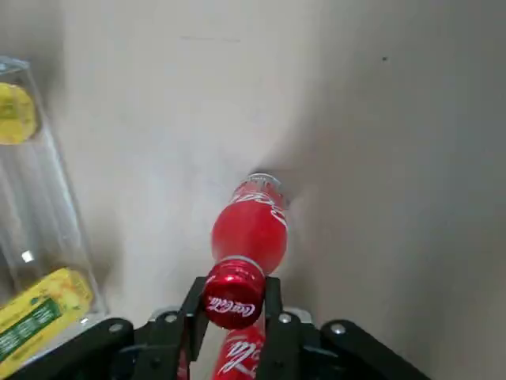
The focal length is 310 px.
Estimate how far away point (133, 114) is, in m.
0.33
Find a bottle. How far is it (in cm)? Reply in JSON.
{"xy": [248, 235], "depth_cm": 16.8}
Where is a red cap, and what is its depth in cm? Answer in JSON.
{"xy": [232, 297], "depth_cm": 13.0}
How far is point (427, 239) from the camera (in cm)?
31.6
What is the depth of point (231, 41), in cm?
29.8
